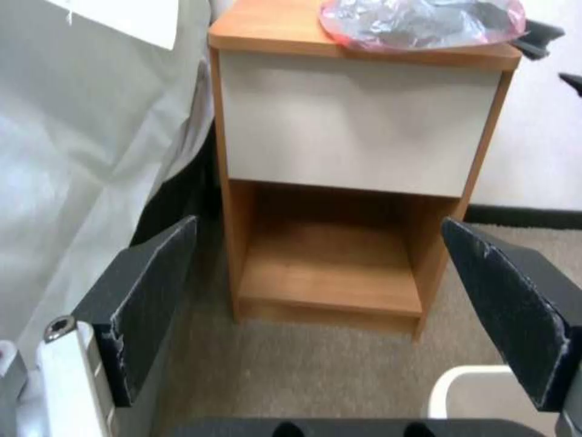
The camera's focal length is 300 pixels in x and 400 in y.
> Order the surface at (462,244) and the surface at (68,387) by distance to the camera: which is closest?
the surface at (68,387)
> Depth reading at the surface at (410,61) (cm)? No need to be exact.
approx. 36 cm
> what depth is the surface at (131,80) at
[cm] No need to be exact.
approx. 23 cm
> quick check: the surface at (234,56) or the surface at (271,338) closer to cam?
the surface at (234,56)
